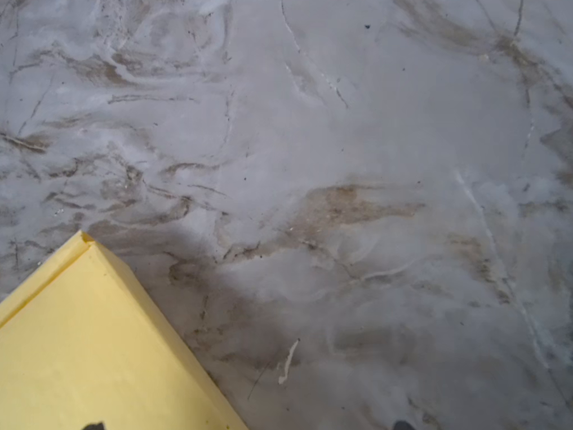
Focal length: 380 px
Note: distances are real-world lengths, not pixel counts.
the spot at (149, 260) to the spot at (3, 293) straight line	7.9 centimeters
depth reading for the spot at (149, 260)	18.6 centimeters
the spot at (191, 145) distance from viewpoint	20.9 centimeters
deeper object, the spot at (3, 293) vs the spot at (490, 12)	the spot at (490, 12)
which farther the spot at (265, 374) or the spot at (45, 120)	the spot at (45, 120)
